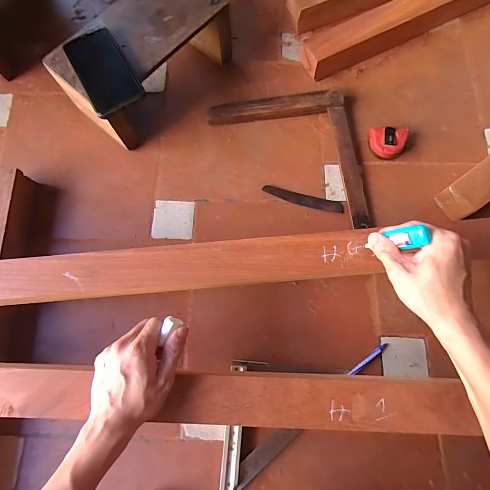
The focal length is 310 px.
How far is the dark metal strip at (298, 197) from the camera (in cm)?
55.8
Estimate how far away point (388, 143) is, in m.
0.553
